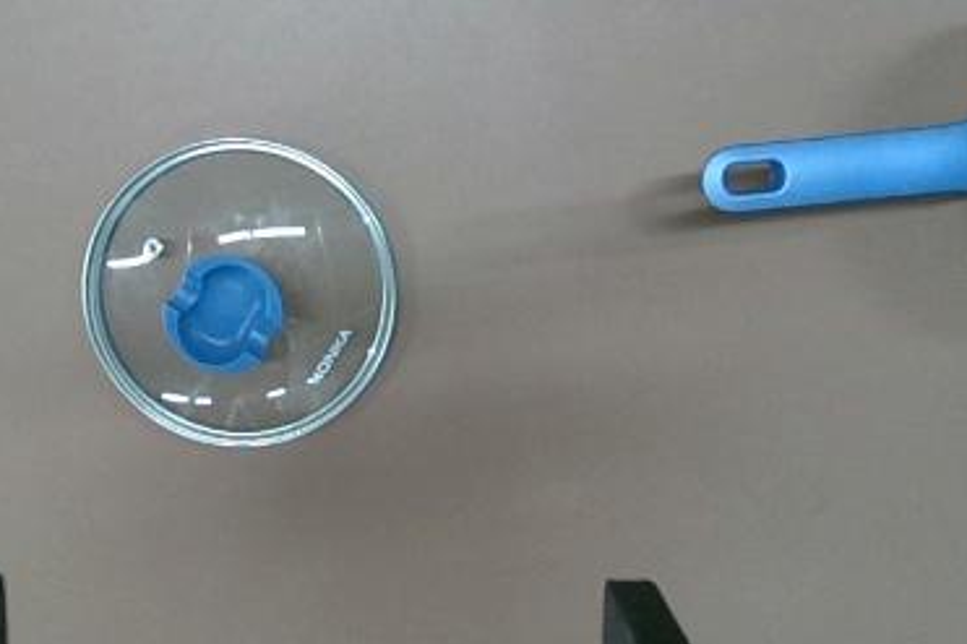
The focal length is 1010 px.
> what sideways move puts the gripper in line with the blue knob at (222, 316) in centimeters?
6.7 cm left.
